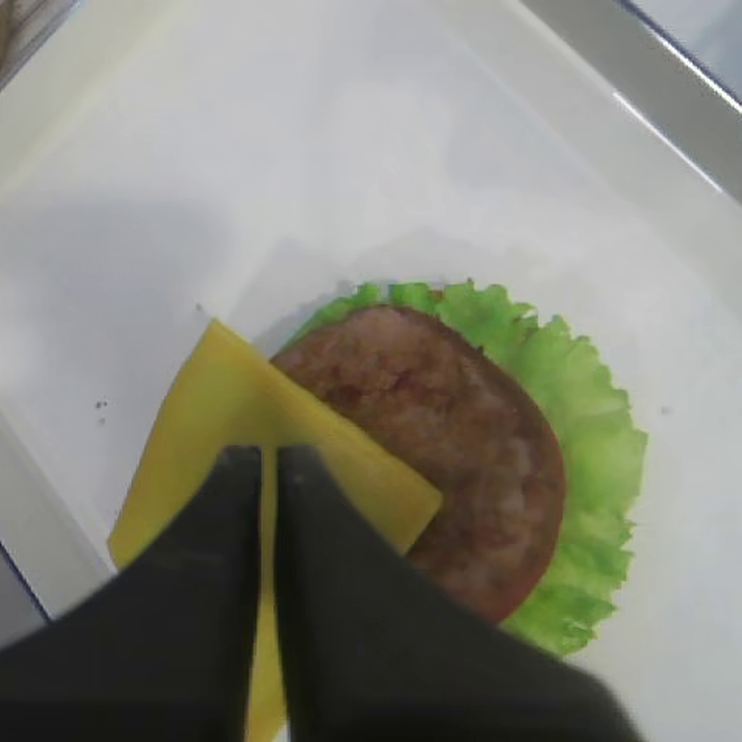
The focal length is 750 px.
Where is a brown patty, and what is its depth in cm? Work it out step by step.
Pixel: (401, 374)
Edge pixels: (356, 313), (538, 576)
Span in pixels = √((538 − 356)² + (576 − 313)²) = 320 px
True span ≈ 8.2 cm
Distance = focal length × true span ÷ span in pixels = 750 × 8.2 ÷ 320 = 19.2 cm
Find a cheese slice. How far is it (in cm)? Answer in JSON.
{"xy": [387, 493], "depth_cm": 19.4}
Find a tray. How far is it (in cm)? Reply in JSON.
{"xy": [251, 158], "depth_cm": 26.4}
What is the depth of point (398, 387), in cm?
20.4
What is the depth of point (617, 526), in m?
0.201
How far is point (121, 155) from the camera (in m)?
0.279
